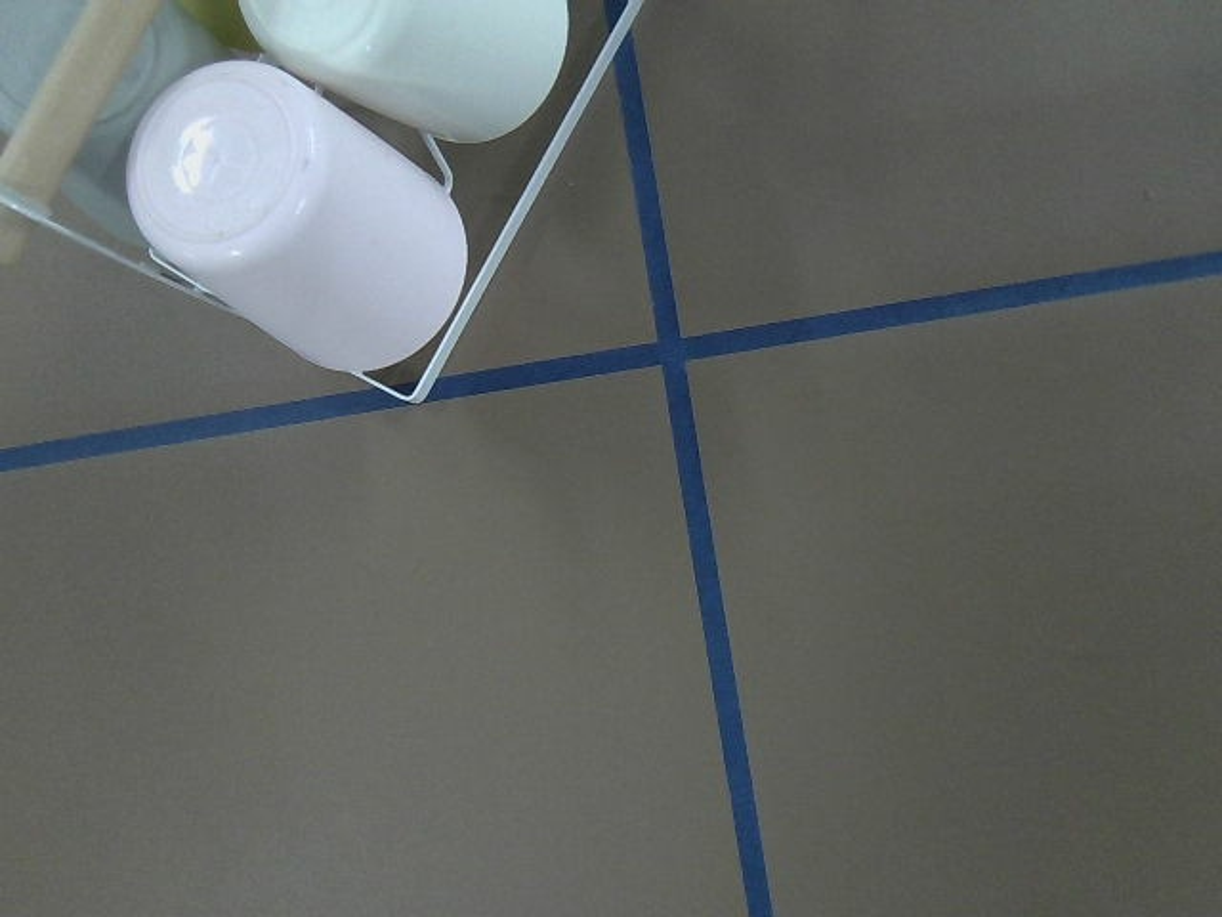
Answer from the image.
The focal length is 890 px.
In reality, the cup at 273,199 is 6 cm wide.
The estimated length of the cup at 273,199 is 10 cm.
